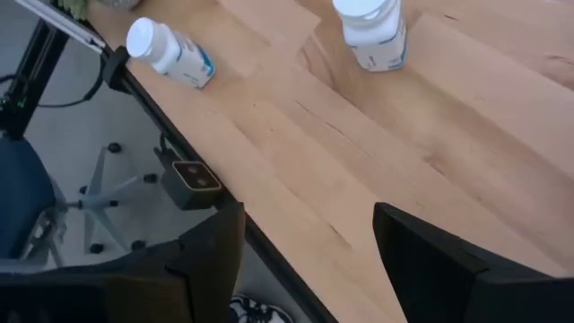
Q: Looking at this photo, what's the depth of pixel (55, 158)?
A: approx. 2089 millimeters
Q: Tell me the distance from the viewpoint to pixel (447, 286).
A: approx. 66 millimeters
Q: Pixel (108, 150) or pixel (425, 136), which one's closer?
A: pixel (425, 136)
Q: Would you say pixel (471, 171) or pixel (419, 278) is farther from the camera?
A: pixel (471, 171)
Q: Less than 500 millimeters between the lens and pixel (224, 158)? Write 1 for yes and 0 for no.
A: 1
